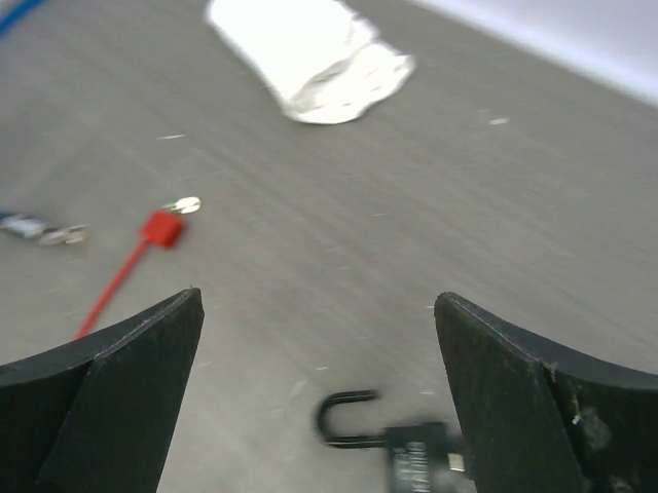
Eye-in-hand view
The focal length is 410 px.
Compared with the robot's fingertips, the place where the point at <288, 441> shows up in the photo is lower.
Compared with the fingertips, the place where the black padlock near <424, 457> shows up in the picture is lower.
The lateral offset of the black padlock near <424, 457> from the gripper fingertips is 7.3 centimeters to the right.
